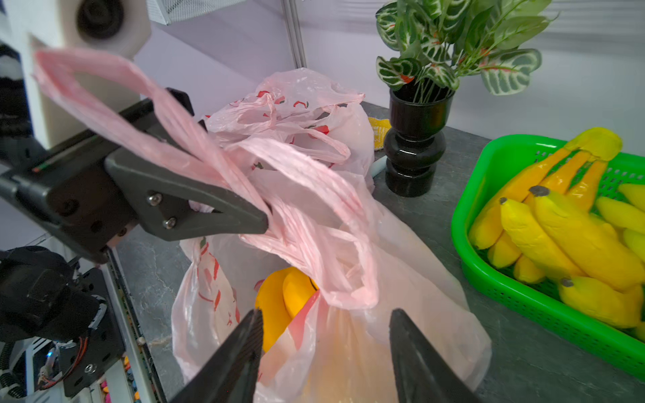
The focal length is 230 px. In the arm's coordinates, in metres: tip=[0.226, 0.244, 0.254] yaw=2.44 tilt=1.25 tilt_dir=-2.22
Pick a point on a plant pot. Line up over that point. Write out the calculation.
Plant pot: at (415, 140)
Where the gripper would land: (355, 395)
Gap right in the image ~ 0.126 m
Gap up in the image ~ 0.283 m
Image right, in the arm's axes = (cos(yaw), sin(yaw)) = (cos(2.44), sin(2.44)) = (-0.764, 0.645)
Image up, in the arm's axes = (-sin(yaw), cos(yaw)) = (-0.645, -0.764)
Move = gap right * image right + gap up * image up = 0.126 * (-0.764, 0.645) + 0.283 * (-0.645, -0.764) = (-0.279, -0.135) m
Goal = tip + move = (0.226, 0.244) + (-0.279, -0.135) = (-0.053, 0.109) m
Length of the move = sqrt((-0.279)**2 + (-0.135)**2) = 0.310 m
Lined up before the move (within 0.02 m)? 0.310 >= 0.02, so no
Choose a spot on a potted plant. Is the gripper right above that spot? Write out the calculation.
Potted plant: at (453, 38)
Where the gripper would land: (355, 395)
Gap right in the image ~ 0.147 m
Gap up in the image ~ 0.267 m
Image right, in the arm's axes = (cos(yaw), sin(yaw)) = (cos(2.44), sin(2.44)) = (-0.764, 0.645)
Image up, in the arm's axes = (-sin(yaw), cos(yaw)) = (-0.645, -0.764)
Move = gap right * image right + gap up * image up = 0.147 * (-0.764, 0.645) + 0.267 * (-0.645, -0.764) = (-0.285, -0.109) m
Goal = tip + move = (0.226, 0.244) + (-0.285, -0.109) = (-0.059, 0.135) m
Length of the move = sqrt((-0.285)**2 + (-0.109)**2) = 0.305 m
Lined up (within 0.02 m)? 0.305 >= 0.02, so no
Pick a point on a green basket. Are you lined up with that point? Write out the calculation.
Green basket: at (509, 153)
Where the gripper would land: (355, 395)
Gap right in the image ~ 0.278 m
Gap up in the image ~ 0.277 m
Image right, in the arm's axes = (cos(yaw), sin(yaw)) = (cos(2.44), sin(2.44)) = (-0.764, 0.645)
Image up, in the arm's axes = (-sin(yaw), cos(yaw)) = (-0.645, -0.764)
Move = gap right * image right + gap up * image up = 0.278 * (-0.764, 0.645) + 0.277 * (-0.645, -0.764) = (-0.391, -0.032) m
Goal = tip + move = (0.226, 0.244) + (-0.391, -0.032) = (-0.165, 0.212) m
Length of the move = sqrt((-0.391)**2 + (-0.032)**2) = 0.392 m
Lined up (within 0.02 m)? 0.392 >= 0.02, so no
